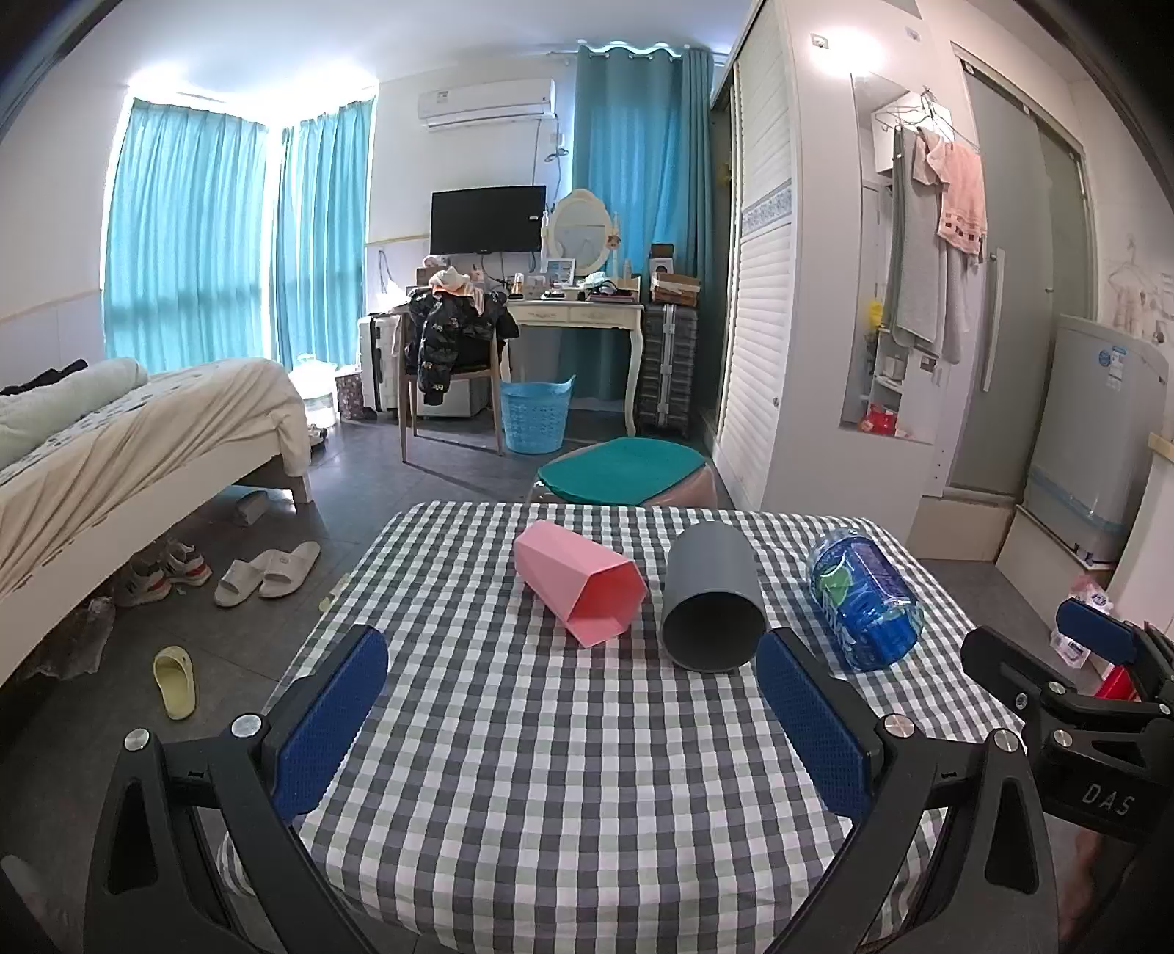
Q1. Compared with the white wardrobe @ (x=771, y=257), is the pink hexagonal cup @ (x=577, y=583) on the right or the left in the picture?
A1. left

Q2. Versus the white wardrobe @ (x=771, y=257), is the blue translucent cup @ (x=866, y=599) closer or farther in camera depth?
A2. closer

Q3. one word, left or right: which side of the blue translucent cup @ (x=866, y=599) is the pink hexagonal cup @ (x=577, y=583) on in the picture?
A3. left

